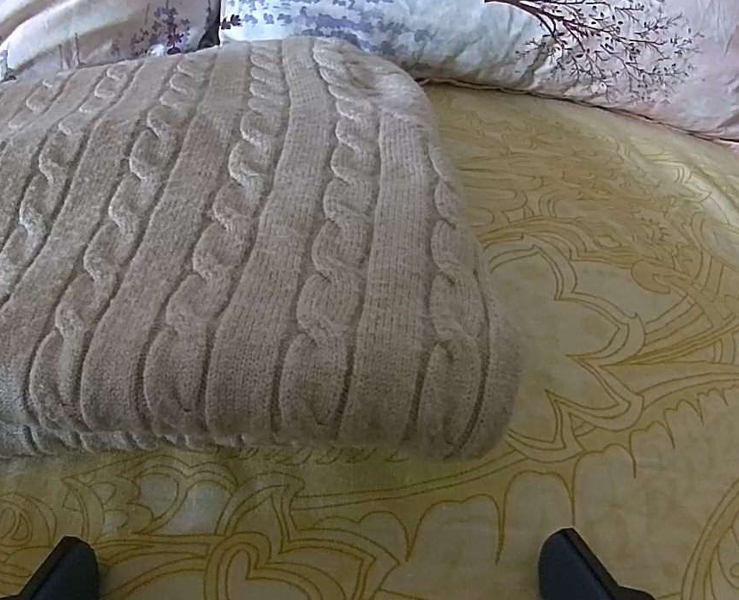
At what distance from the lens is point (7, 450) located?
109 mm

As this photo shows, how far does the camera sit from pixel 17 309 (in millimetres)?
101

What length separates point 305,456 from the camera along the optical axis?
125 millimetres

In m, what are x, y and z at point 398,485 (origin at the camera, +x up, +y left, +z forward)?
(-0.044, -0.007, 0.120)

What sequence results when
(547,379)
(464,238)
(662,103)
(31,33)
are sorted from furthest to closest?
(662,103) → (31,33) → (547,379) → (464,238)

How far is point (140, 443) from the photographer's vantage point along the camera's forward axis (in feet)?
0.383

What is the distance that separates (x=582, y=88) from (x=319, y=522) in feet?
0.992

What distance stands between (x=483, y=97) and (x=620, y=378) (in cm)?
21.0

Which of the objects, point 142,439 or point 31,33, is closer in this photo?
point 142,439

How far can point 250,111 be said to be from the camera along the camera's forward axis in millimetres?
163

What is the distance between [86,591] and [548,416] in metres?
0.123

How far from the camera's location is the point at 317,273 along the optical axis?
0.374 ft

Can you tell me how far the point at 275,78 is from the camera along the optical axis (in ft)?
0.617

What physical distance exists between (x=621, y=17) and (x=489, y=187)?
164 millimetres

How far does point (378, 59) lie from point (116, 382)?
19.1cm

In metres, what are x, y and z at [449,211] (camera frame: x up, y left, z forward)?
(0.022, -0.020, 0.131)

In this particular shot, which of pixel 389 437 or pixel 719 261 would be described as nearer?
pixel 389 437

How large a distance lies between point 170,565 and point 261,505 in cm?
2.6

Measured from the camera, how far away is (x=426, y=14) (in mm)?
265

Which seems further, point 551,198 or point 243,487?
point 551,198

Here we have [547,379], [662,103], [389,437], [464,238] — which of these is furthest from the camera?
[662,103]

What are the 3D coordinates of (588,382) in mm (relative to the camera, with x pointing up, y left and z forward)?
(-22, -66, 148)

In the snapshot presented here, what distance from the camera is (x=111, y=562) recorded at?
0.324 feet
